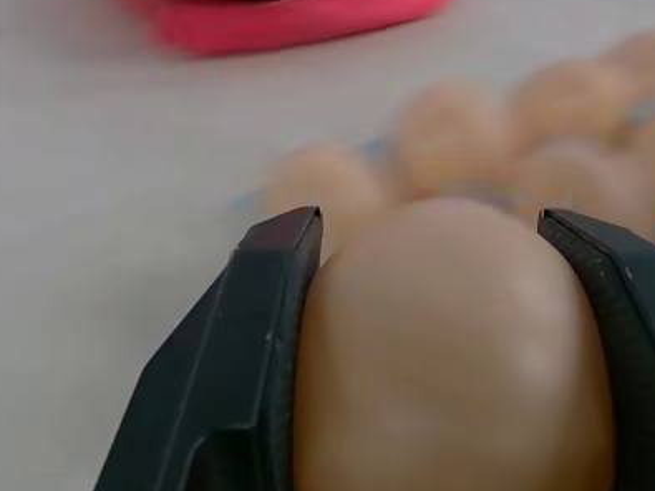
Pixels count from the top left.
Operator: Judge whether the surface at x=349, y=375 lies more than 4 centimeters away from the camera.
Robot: Yes
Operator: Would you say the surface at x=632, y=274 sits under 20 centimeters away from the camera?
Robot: Yes
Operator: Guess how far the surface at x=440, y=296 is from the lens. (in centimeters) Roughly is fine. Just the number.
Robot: 7
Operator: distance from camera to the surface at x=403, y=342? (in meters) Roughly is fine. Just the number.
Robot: 0.07
